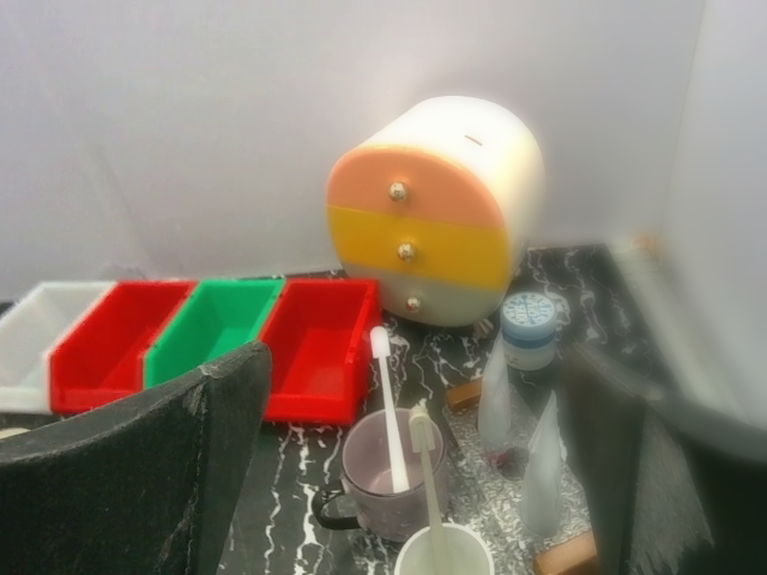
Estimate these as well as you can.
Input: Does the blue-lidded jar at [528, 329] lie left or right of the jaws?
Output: right
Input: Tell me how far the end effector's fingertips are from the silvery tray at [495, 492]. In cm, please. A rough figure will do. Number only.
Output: 32
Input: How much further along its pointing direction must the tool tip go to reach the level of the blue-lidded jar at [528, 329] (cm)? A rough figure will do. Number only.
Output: 25
